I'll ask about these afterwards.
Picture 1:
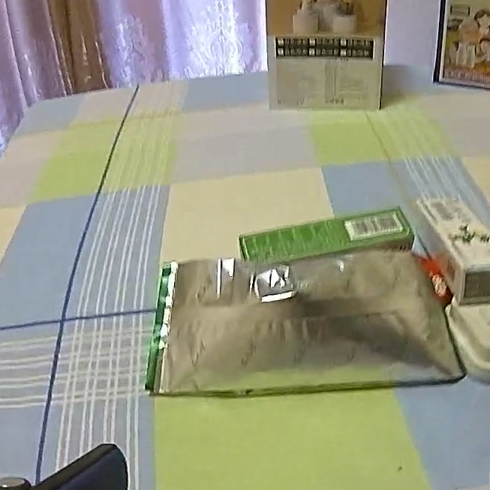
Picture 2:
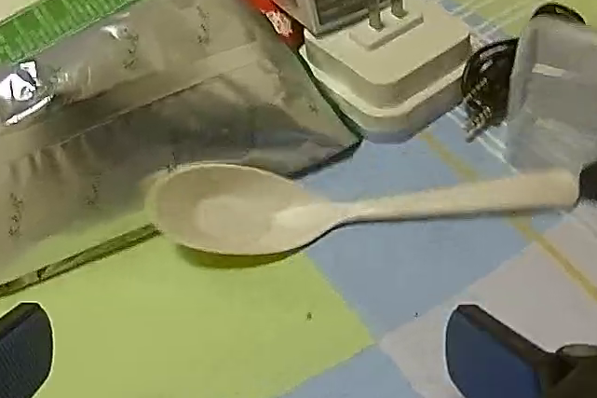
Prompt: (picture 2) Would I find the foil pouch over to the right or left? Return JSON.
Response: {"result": "left"}

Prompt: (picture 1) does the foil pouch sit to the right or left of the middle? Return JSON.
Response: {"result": "right"}

